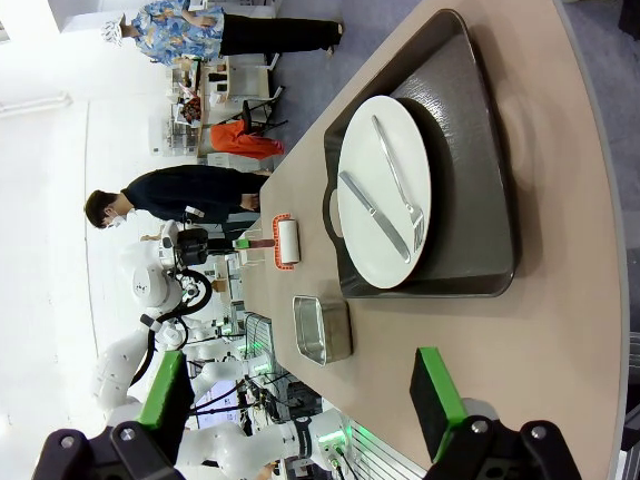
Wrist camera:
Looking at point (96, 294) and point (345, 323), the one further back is point (96, 294).
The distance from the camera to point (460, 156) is 40.5 centimetres.
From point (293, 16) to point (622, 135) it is 345.4 centimetres.
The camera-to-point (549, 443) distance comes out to 8.3 centimetres.
